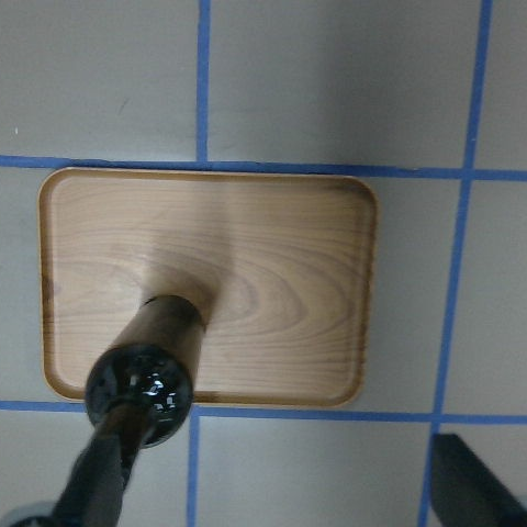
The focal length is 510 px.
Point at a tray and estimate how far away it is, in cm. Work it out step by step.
Pixel: (269, 253)
Opposite edges: (42, 282), (369, 292)
Size in pixels = √((369 - 42)² + (292 - 282)²) = 327 px
Physical size ≈ 31.2 cm
Distance from the camera = focal length · physical size / size in pixels = 510 · 31.2 / 327 = 48.7 cm
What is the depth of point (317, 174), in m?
0.467
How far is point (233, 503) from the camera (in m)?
0.530
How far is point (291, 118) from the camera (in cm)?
45.8
